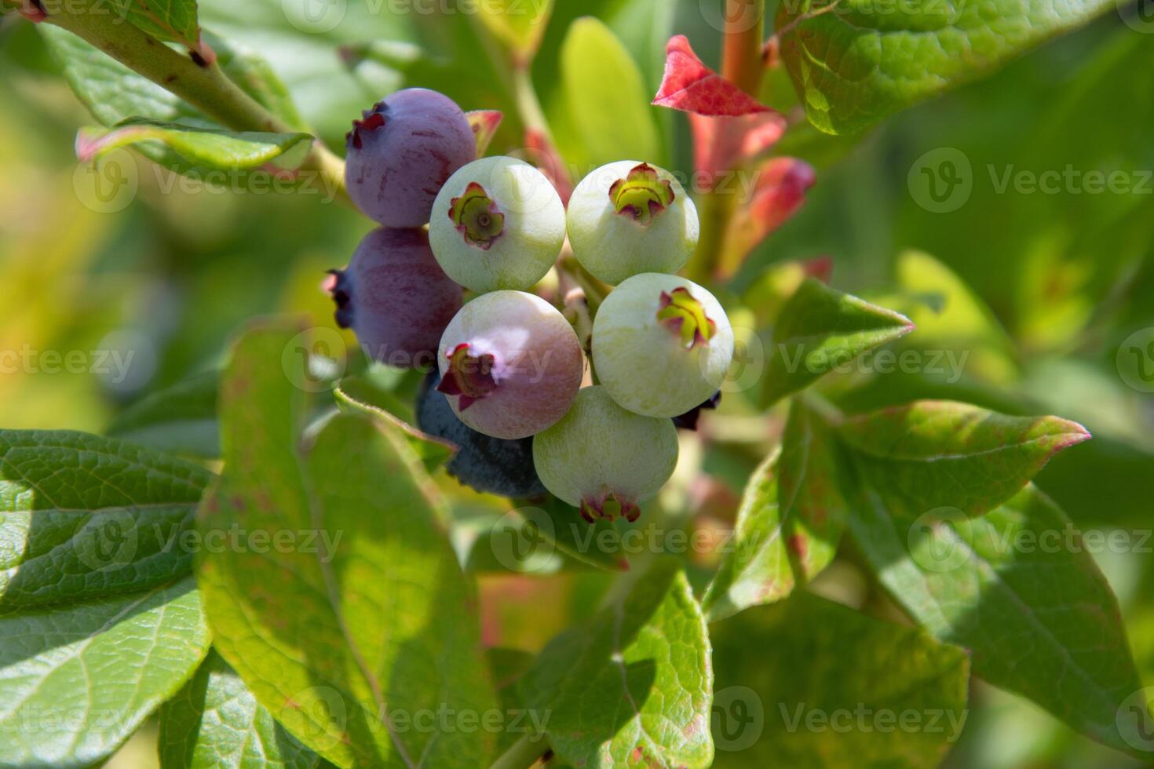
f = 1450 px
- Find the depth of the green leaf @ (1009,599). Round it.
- Depth: 5 inches.
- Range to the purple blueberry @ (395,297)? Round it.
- Estimated at 5 inches.
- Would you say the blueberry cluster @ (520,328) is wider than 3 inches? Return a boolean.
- False
